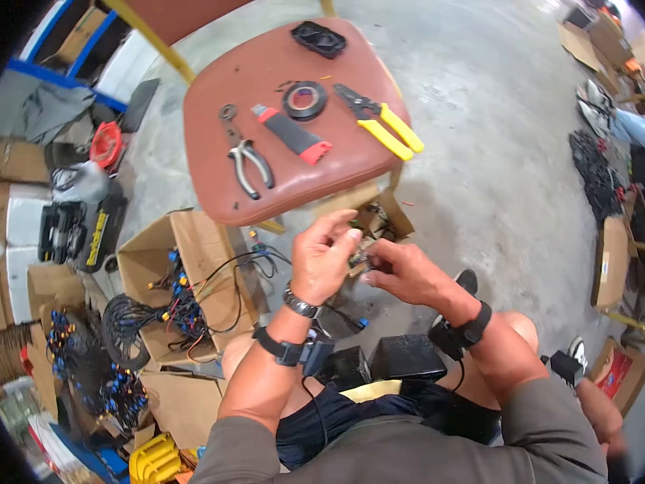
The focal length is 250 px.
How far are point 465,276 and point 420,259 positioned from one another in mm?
544

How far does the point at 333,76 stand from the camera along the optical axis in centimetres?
34.7

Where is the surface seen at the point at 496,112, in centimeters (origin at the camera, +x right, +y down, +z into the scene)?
(66.3, -50.7, 68.2)

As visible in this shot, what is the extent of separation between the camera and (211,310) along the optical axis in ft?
1.940

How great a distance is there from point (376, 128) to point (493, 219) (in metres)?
0.651

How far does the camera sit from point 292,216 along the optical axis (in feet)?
2.583

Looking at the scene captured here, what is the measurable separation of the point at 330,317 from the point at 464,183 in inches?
25.33

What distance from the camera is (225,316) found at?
620mm

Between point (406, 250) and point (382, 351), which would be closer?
point (406, 250)

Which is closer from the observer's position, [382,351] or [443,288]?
[443,288]

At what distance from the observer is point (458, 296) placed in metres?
0.300

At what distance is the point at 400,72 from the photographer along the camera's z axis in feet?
2.509

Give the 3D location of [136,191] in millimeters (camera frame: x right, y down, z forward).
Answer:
(-925, -250, 955)

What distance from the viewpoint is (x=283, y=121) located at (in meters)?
0.352

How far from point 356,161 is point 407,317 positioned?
607 millimetres

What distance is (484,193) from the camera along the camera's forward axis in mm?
702

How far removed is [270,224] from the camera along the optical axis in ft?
2.594

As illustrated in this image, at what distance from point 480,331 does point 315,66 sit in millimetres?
493

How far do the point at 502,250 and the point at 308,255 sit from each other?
2.515ft

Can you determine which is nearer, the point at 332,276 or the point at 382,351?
the point at 332,276

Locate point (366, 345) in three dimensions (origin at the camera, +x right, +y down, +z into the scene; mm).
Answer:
(151, 362, 802)
